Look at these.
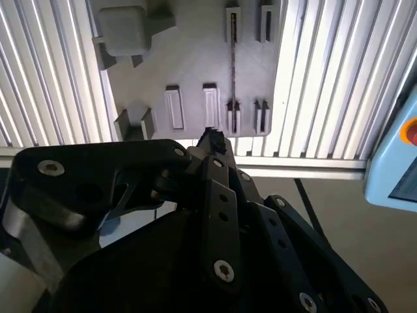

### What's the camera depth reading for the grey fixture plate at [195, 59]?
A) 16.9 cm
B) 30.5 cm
B

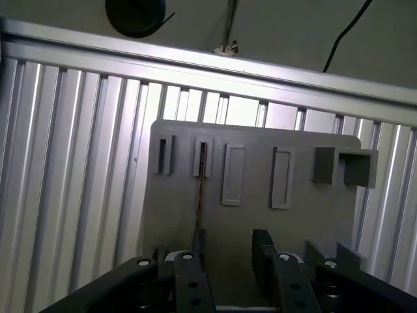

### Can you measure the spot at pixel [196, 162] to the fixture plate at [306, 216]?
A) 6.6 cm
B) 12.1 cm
B

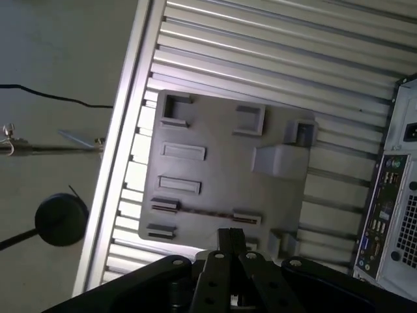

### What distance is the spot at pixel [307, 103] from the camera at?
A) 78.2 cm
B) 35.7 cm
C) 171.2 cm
B

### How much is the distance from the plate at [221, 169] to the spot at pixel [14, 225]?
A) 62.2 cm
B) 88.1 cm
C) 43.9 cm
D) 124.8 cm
D

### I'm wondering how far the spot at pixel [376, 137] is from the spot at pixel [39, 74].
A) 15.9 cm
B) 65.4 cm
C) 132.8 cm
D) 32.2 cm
C

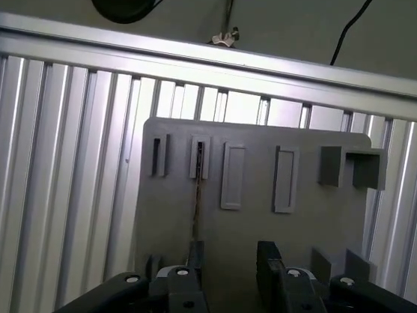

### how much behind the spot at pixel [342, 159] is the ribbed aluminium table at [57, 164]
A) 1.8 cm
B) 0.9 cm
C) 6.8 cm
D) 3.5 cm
D

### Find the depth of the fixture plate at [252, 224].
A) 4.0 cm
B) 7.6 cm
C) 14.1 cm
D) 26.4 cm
D

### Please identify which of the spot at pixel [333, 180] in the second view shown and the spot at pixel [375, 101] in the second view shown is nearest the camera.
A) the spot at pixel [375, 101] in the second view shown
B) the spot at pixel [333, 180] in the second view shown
B

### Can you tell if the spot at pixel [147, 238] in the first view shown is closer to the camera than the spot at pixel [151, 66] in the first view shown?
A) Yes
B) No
A

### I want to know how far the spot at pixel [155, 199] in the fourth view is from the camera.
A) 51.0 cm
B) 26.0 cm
B

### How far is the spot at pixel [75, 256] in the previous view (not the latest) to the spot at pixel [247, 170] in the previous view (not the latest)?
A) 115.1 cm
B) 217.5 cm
A

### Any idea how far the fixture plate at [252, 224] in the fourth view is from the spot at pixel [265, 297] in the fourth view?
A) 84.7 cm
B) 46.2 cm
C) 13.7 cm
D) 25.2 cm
C

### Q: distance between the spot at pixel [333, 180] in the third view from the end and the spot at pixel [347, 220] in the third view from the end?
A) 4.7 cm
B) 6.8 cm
B

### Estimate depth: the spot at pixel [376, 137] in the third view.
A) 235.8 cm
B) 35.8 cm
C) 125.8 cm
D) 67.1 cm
B

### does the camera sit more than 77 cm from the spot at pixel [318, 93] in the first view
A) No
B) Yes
A

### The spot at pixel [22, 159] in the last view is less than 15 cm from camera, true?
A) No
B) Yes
A

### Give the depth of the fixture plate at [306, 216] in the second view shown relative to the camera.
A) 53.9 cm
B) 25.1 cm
B

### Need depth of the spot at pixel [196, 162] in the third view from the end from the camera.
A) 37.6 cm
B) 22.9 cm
B

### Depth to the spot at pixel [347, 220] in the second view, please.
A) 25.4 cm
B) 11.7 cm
A

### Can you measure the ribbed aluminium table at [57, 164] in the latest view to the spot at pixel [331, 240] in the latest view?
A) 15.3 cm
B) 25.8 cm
B

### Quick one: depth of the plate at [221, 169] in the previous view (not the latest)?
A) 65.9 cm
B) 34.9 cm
B

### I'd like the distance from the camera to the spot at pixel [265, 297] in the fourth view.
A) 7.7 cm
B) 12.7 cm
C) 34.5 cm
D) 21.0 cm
B

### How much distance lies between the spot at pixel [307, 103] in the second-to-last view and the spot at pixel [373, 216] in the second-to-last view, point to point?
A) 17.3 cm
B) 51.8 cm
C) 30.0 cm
A

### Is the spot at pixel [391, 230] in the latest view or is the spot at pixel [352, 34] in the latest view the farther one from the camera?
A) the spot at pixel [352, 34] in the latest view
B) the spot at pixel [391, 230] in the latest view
A

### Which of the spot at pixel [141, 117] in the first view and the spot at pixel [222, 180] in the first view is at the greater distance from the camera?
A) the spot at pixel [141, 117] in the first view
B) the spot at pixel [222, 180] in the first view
A

